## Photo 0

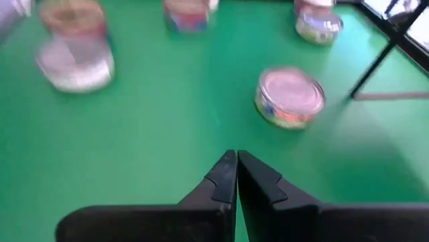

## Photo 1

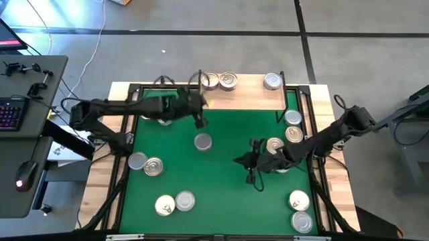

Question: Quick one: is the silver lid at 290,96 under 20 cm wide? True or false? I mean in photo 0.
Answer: true

